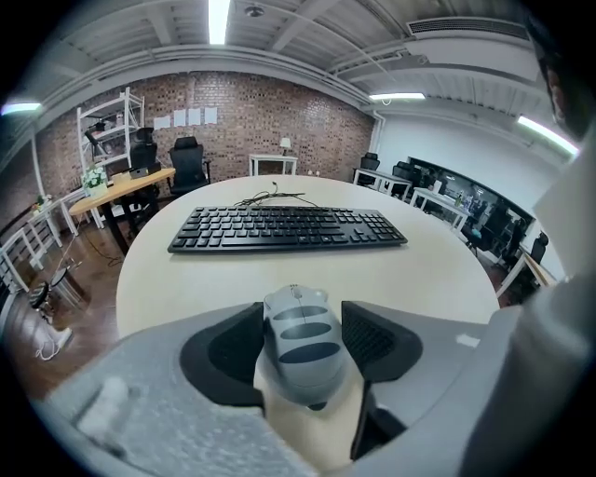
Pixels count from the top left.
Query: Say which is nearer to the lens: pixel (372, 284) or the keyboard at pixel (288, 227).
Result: pixel (372, 284)
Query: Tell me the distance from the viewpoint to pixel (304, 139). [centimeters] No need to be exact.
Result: 283
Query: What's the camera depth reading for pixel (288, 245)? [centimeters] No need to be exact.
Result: 21
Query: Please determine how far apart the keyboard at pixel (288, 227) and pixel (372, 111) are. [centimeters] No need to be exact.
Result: 451
